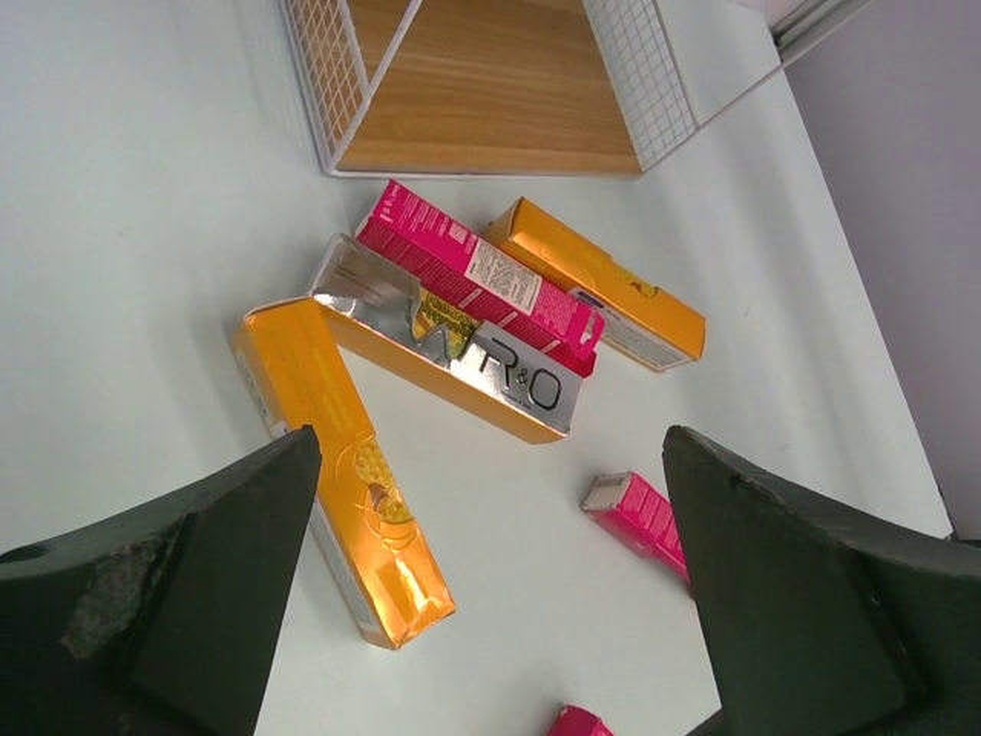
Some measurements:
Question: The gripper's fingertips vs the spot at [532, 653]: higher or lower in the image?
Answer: Higher

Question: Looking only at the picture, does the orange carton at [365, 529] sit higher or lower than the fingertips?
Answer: Lower

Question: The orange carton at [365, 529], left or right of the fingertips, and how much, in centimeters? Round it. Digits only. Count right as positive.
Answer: -6

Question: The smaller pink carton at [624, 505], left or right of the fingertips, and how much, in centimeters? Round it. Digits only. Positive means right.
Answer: 9

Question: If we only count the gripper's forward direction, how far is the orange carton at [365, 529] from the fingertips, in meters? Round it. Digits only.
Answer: 0.05

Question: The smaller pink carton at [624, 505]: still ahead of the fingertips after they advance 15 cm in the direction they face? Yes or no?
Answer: No

